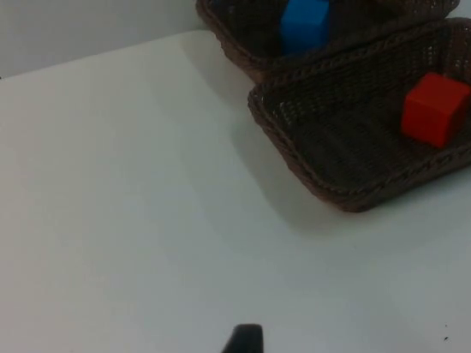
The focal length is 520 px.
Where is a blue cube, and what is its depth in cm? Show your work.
Position in the image: (305, 20)
Endpoints: (281, 26), (328, 26)
Apparent span = 328 - 281 = 47 px
True span ≈ 5.7 cm
Distance = focal length × true span / apparent span = 520 × 5.7 / 47 = 63.1 cm
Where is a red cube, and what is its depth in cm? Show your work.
Position in the image: (437, 107)
Endpoints: (424, 141), (446, 77)
Apparent span = √((446 - 424)² + (141 - 77)²) = 68 px
True span ≈ 6.8 cm
Distance = focal length × true span / apparent span = 520 × 6.8 / 68 = 52.0 cm
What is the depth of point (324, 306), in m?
0.453
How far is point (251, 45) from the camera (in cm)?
69.3
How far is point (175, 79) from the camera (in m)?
0.678
